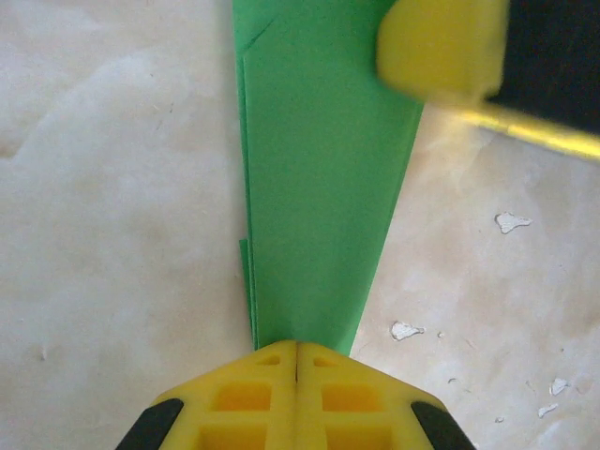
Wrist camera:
Input: How far away from the viewer does point 416,220 sit?
Output: 0.108m.
Input: In this image, is point 307,206 over 0.2m away from the camera? True or false?
Output: False.
Input: Let me know the depth of point 61,260.
Output: 0.074m.
Input: depth from camera for point 359,288
Output: 0.099m.
Input: Find the distance between point 482,363 and the camera.
Output: 0.124m.
Input: the depth at point 129,311?
Output: 0.080m.
Input: Could you estimate how far point 256,354 is from the camera?
Output: 0.082m.
